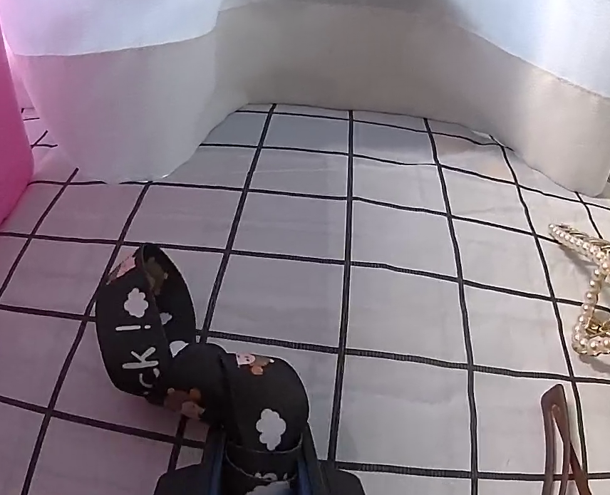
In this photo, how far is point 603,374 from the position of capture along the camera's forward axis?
0.477ft

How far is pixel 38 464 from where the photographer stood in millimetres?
107

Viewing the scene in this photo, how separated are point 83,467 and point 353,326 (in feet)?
0.338

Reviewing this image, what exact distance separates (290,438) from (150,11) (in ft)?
0.546

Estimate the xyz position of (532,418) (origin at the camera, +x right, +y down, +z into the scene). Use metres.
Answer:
(0.083, 0.056, 0.131)

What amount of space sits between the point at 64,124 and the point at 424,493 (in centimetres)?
22.0

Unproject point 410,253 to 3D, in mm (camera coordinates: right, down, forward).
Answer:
(44, 2, 178)

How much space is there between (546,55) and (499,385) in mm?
162

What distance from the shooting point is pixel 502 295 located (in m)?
0.168

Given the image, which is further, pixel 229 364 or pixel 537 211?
pixel 537 211

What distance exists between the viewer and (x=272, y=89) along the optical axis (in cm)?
25.9

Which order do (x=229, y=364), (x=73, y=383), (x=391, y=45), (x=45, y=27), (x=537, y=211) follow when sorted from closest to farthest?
(x=229, y=364) → (x=73, y=383) → (x=45, y=27) → (x=537, y=211) → (x=391, y=45)

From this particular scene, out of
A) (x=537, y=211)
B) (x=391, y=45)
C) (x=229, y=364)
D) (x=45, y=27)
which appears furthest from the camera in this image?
(x=391, y=45)

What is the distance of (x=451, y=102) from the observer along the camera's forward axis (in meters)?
0.252

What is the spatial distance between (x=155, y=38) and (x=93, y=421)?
15.2cm

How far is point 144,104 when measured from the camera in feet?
0.593

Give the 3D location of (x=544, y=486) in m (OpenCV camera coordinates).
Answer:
(0.083, 0.074, 0.114)

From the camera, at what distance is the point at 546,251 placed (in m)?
0.190

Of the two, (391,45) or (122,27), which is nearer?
(122,27)

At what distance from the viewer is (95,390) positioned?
0.128m

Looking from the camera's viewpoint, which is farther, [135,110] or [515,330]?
[135,110]

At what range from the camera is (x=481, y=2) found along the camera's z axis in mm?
195

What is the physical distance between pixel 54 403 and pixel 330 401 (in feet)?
0.306
